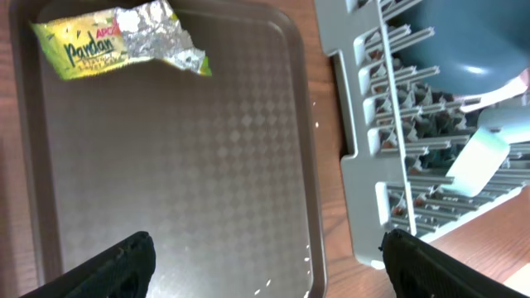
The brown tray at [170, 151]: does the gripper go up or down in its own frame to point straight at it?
You'd move down.
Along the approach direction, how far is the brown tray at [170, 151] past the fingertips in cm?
Estimated 18.8 cm.
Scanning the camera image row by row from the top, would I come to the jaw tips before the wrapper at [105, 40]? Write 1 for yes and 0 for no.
0.
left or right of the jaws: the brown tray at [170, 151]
Looks like left.
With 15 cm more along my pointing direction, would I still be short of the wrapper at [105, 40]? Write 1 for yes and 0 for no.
1
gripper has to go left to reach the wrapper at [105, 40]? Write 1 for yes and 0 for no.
1
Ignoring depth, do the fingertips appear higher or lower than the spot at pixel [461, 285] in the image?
In the image, the fingertips appear higher than the spot at pixel [461, 285].
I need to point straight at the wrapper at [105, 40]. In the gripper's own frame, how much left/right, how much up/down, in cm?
The gripper should go 15.7 cm to the left and 5.4 cm up.
